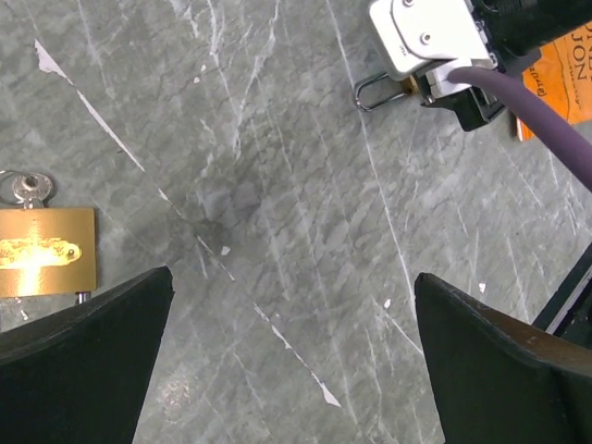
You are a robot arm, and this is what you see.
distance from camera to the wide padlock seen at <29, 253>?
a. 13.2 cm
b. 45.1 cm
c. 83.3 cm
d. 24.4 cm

d.

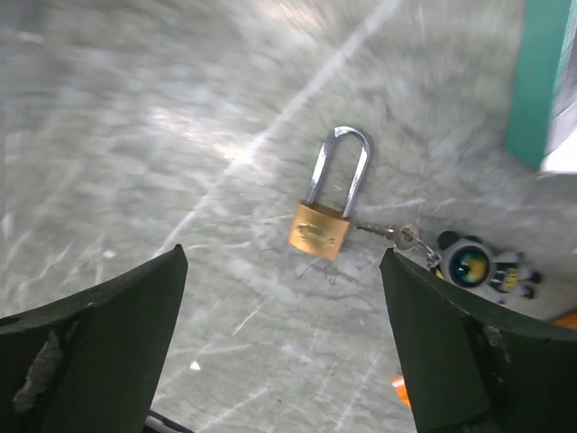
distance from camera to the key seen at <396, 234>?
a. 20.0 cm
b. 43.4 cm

a.

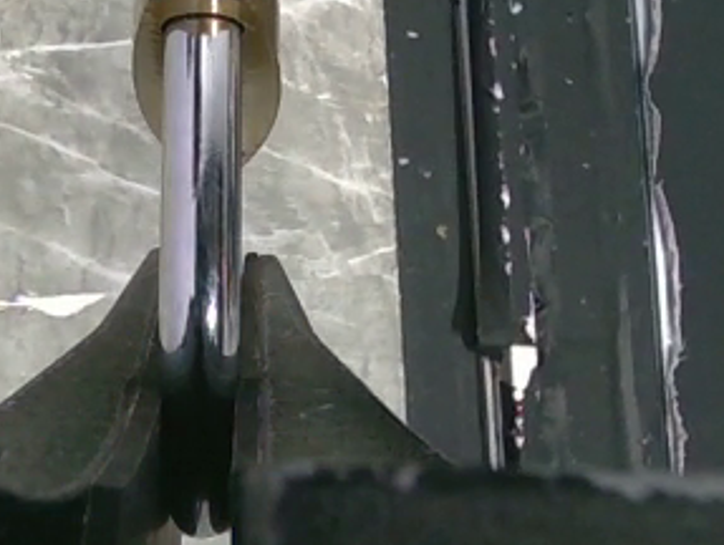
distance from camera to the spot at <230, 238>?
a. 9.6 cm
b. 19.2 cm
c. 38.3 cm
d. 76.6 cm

a.

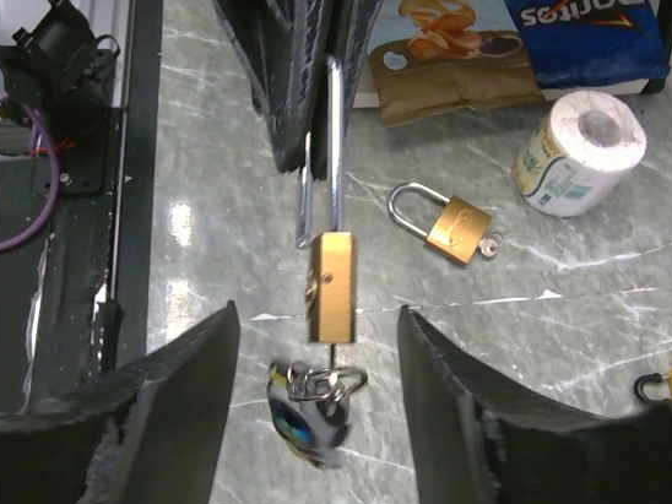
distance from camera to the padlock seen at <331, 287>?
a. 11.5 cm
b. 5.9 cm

a.

